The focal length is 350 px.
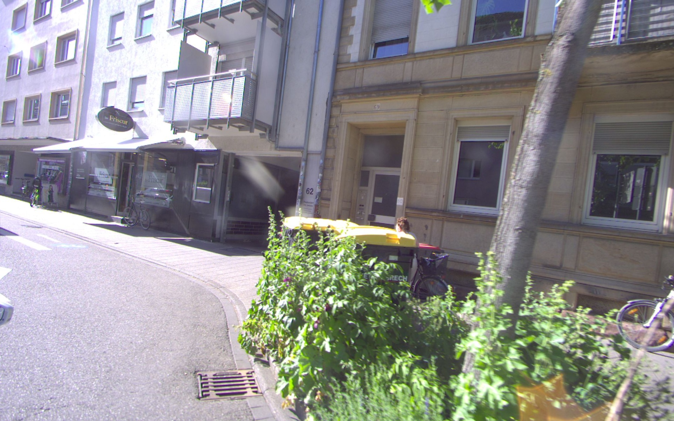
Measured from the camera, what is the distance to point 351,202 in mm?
8810

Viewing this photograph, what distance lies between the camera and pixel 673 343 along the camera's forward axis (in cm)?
483

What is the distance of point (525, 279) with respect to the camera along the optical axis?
2159 millimetres

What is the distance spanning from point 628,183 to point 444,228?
7.21m

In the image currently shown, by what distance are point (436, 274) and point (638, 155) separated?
384 centimetres

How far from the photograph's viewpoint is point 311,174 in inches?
348

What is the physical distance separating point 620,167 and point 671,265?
21.3 feet

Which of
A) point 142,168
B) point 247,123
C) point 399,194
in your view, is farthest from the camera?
point 142,168

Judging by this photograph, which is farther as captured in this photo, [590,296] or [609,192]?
[609,192]

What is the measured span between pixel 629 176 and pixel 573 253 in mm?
6502

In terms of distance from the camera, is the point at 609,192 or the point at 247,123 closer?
the point at 247,123

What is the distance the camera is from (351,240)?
144 inches

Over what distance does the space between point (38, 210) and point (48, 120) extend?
18.9 ft

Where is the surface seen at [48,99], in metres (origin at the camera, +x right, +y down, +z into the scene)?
(-15.05, -6.00, 17.99)

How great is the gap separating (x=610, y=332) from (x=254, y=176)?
37.2 feet

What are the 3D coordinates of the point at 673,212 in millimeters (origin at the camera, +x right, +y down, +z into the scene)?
(5062, -116, 5240)

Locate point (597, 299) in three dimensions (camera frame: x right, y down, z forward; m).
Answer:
(4.28, 1.26, 5.72)

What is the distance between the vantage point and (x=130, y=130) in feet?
44.3

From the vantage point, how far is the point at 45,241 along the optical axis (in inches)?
328

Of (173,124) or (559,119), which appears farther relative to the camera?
(173,124)

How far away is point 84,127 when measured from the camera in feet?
51.6

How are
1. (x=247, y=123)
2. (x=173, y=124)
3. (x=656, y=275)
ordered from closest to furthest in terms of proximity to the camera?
(x=656, y=275)
(x=247, y=123)
(x=173, y=124)

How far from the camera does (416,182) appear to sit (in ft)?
24.1
